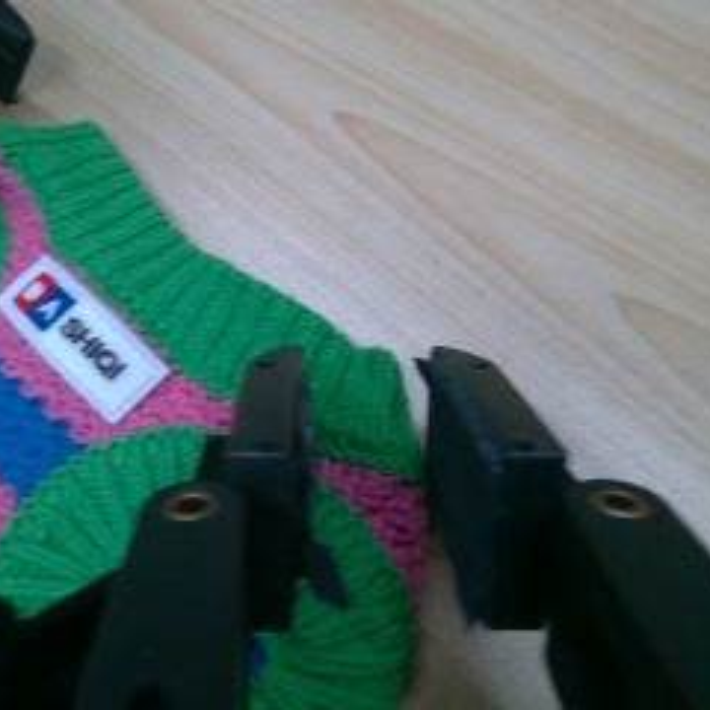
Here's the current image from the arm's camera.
the white label at (72, 329) depth (from camera) (inches)	4.2
width of the white label at (72, 329) in scene (inches)	0.5
